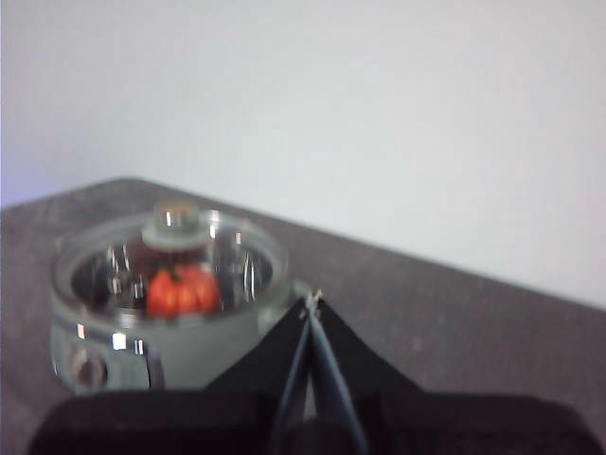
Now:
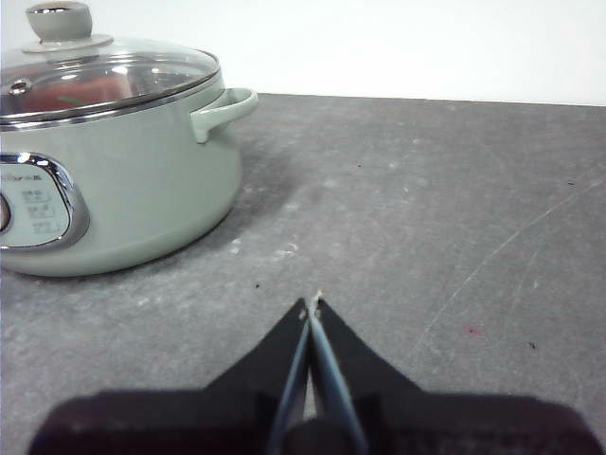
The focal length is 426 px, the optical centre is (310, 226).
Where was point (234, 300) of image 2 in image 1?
out of view
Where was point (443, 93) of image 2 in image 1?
[474, 264]
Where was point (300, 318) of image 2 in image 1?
on the gripper
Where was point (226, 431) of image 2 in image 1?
on the gripper
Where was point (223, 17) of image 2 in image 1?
[293, 160]
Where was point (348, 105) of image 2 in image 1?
[387, 258]
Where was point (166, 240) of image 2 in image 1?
hidden
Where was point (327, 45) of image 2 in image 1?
[377, 201]
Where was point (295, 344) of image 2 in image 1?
on the gripper
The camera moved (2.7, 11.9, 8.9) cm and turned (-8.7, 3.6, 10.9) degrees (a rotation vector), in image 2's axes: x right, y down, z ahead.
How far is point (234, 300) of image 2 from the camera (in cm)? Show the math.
Match in image 1: out of view, so can't triangulate
Depth by eye ≈ 32.5 cm
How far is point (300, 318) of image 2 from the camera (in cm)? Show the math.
Match in image 1: it moves with the camera, so can't triangulate
Depth by eye ≈ 11.2 cm
